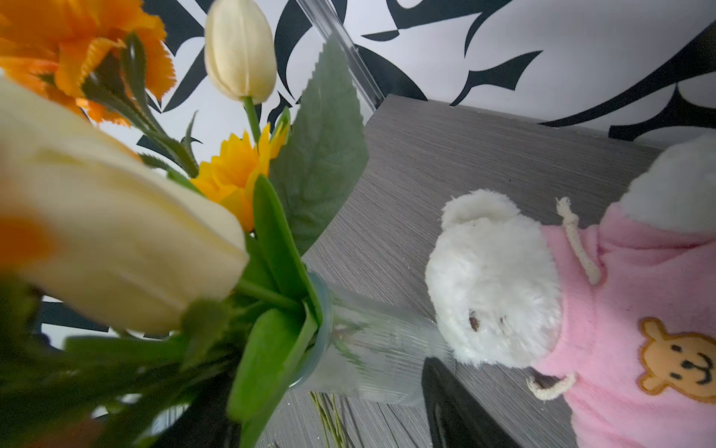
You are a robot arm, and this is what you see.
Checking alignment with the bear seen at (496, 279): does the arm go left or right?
That's right.
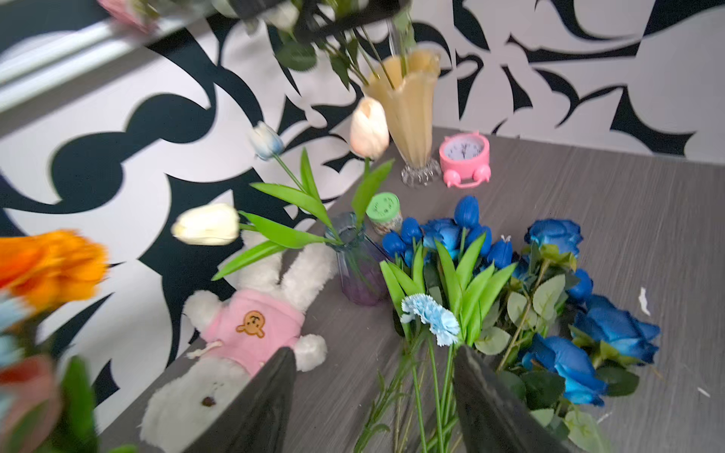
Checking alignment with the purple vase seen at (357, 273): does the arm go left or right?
That's left.
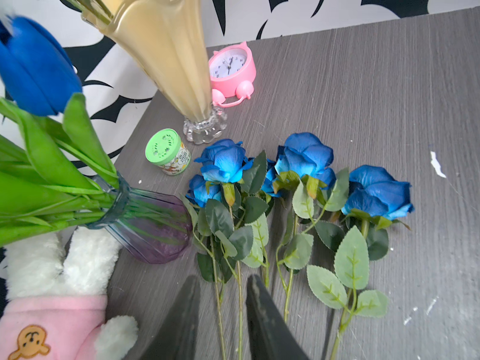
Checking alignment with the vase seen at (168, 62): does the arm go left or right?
That's left.
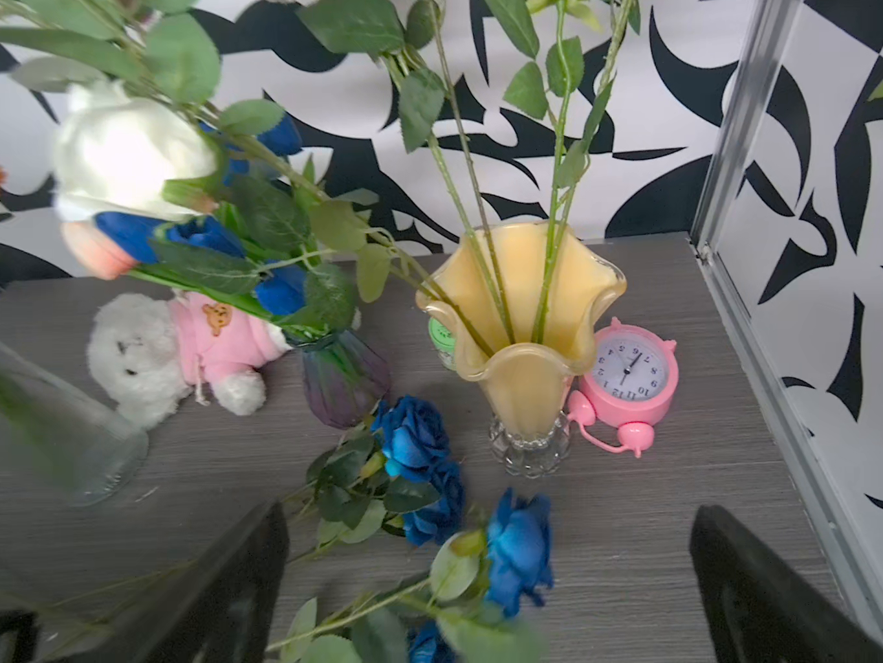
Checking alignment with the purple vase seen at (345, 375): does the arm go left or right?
That's left.
